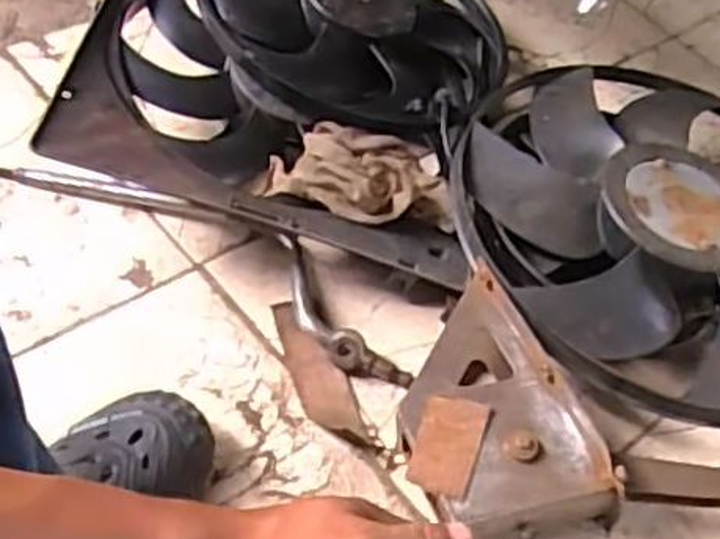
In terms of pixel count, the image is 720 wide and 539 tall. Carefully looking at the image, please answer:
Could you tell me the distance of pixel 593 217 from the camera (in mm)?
882

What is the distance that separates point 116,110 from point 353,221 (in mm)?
234

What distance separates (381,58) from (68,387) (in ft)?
1.454

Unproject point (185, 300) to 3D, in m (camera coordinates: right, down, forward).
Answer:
(-0.158, 0.027, 0.878)

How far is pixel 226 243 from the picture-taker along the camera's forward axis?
3.039ft

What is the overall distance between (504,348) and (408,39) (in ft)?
1.269

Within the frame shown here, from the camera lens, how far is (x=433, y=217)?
0.898 m

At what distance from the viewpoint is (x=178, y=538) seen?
0.373 m

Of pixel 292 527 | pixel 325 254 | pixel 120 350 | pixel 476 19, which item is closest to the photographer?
pixel 292 527

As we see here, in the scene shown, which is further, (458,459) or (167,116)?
(167,116)

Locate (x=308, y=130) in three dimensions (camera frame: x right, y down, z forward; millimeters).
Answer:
(-51, -139, 932)

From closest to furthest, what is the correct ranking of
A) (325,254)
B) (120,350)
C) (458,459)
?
1. (458,459)
2. (120,350)
3. (325,254)

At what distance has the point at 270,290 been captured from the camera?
2.893 feet

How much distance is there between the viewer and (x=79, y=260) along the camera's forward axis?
34.85 inches

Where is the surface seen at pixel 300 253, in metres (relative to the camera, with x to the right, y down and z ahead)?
(-0.057, -0.016, 0.909)

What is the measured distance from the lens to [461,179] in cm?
90.5

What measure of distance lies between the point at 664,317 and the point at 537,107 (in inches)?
10.80

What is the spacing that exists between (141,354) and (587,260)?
41.3 centimetres

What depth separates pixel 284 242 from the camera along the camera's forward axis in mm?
899

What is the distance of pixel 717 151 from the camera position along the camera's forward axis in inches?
43.45

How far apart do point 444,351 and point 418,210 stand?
0.142m

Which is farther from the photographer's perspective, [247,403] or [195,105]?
[195,105]

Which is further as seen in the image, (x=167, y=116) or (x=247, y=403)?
(x=167, y=116)
